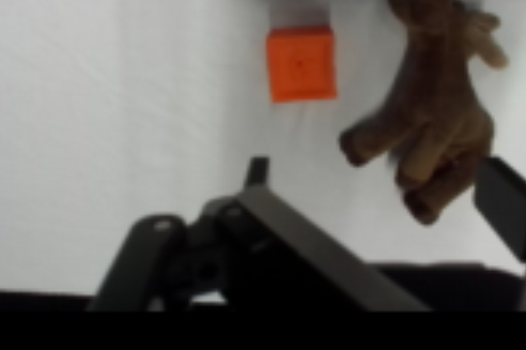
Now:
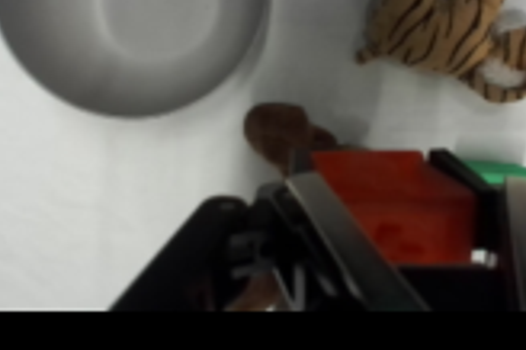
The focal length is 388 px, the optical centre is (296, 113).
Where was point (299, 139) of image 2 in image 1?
[444, 4]
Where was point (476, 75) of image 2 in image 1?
out of view
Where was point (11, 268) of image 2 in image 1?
[179, 117]
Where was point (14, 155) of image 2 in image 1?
[175, 24]
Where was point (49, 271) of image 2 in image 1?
[209, 120]
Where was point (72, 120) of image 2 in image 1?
out of view
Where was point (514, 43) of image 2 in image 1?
out of view
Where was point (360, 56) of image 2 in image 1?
out of view
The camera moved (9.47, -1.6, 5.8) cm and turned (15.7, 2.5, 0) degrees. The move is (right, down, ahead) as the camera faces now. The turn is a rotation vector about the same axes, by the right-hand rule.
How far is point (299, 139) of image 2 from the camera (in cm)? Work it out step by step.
Match in image 1: (444, 4)
Lens distortion: small
Without the rotation = (444, 4) rotated by (-15.7, -2.5, 0) degrees = (420, 114)
Parallax in x = 420 - 299 = 121 px
Pixels from centre = 420 - 296 = 124 px
Depth = (focal length * move right - pixels from centre * move ahead) / parallax = (388 * 9.47 - 124 * 5.8) / 121 = (3674.36 - 719.2) / 121 = 2955.16 / 121 = 24.4 cm
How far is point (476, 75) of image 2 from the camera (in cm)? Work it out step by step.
Match in image 1: out of view, so can't triangulate
Estimated depth: about 26.9 cm
